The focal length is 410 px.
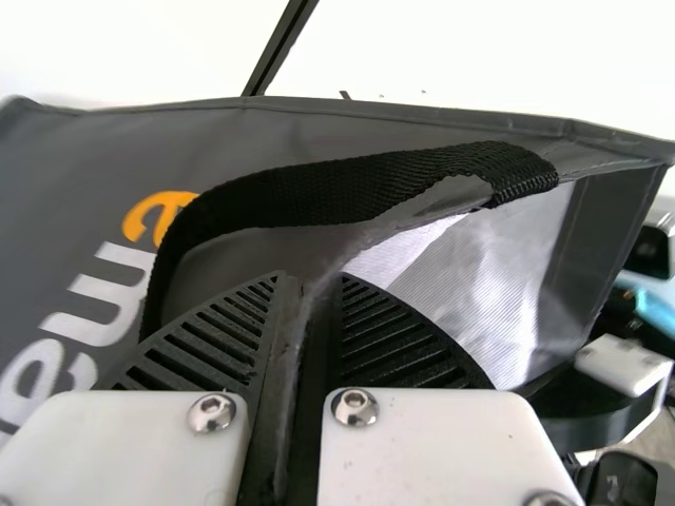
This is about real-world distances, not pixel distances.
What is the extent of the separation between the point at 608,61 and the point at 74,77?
2.387 feet

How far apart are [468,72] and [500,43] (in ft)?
0.251

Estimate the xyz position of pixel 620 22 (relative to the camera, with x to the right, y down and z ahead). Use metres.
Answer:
(0.425, -0.336, 0.611)

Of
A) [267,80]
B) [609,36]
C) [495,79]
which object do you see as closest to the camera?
[267,80]

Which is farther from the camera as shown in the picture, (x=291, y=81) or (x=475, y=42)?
(x=475, y=42)

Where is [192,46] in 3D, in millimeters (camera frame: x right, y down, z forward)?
(-145, -200, 408)

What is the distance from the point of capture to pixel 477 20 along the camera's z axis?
2.254ft

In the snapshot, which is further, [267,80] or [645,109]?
[645,109]

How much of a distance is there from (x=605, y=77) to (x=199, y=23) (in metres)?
0.619

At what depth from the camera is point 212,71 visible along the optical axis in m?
0.456

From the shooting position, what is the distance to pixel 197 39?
1.326ft

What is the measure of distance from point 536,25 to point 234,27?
544 mm

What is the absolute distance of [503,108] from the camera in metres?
0.776

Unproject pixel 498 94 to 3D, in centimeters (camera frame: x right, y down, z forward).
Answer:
(30.5, -28.9, 77.6)

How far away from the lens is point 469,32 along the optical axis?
71.5cm

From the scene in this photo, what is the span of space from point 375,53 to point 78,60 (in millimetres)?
408

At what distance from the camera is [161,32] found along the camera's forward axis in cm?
37.1

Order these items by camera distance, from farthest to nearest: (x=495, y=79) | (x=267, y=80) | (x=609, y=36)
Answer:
(x=495, y=79)
(x=609, y=36)
(x=267, y=80)

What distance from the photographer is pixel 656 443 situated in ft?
6.583

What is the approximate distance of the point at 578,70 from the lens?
26.38 inches

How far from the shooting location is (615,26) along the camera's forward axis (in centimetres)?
61.7

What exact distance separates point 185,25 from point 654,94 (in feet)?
2.176
